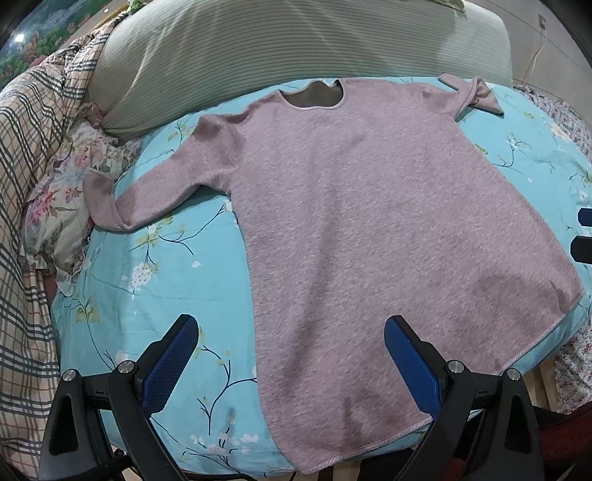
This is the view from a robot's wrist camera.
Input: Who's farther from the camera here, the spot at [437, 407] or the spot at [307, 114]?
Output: the spot at [307, 114]
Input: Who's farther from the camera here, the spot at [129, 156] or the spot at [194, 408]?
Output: the spot at [129, 156]
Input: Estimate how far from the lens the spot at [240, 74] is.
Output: about 44.6 centimeters
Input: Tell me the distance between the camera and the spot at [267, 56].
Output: about 42.1 centimeters
